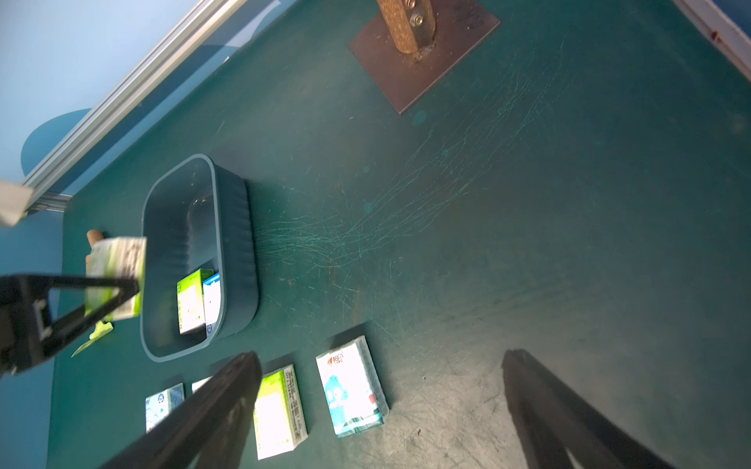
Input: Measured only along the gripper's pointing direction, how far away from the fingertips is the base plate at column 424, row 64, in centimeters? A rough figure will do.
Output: 31 cm.
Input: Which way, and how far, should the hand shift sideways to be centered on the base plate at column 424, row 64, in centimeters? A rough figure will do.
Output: 6 cm to the right.
